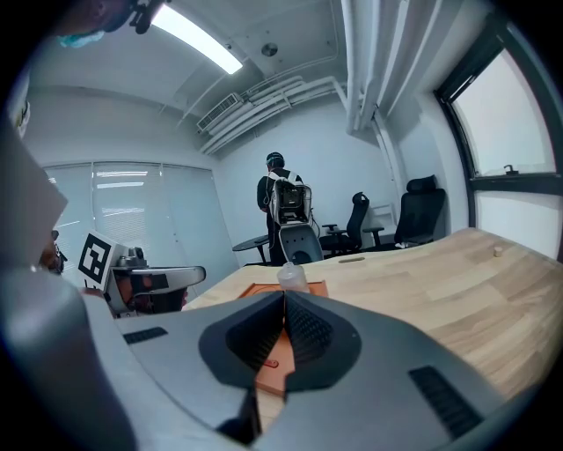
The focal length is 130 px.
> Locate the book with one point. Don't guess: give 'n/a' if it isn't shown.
n/a
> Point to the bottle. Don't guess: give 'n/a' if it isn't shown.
column 291, row 277
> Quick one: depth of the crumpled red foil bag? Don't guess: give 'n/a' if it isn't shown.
n/a
